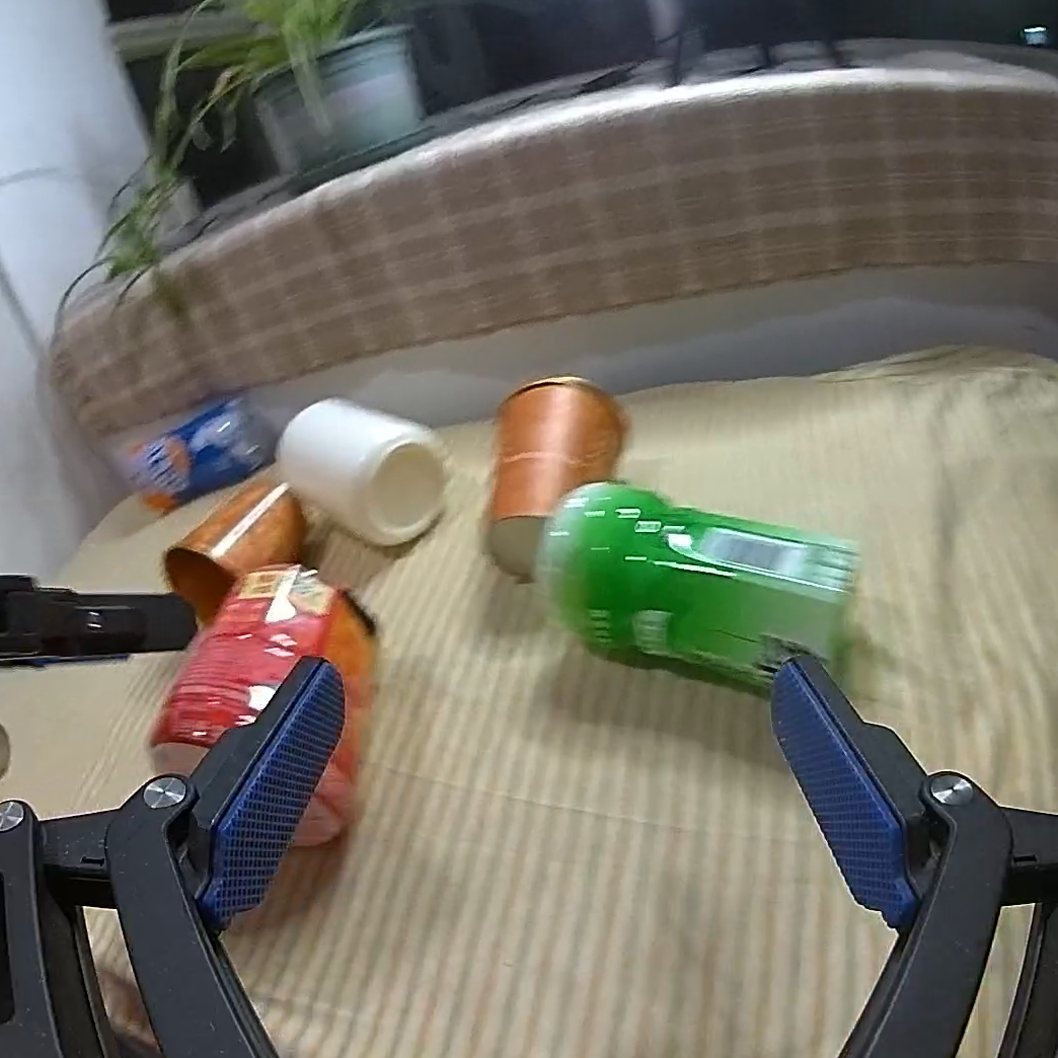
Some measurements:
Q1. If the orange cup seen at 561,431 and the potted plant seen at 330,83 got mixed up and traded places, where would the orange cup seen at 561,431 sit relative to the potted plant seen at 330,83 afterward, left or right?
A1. Left.

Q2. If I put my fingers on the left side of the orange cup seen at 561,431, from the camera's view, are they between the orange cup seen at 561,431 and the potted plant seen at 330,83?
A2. Yes.

